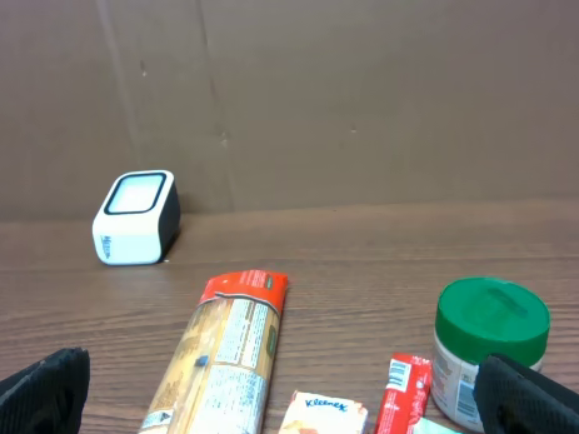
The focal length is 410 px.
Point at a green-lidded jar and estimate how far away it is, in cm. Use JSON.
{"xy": [492, 319], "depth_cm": 24.9}
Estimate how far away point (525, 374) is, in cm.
7.8
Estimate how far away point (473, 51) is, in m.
0.521
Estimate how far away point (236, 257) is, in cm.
52.1
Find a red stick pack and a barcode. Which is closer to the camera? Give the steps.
Red stick pack: at (403, 408), depth ≈ 28.3 cm
Barcode: at (400, 368), depth ≈ 31.4 cm
Depths: 28.3 < 31.4
Closer to the camera: red stick pack
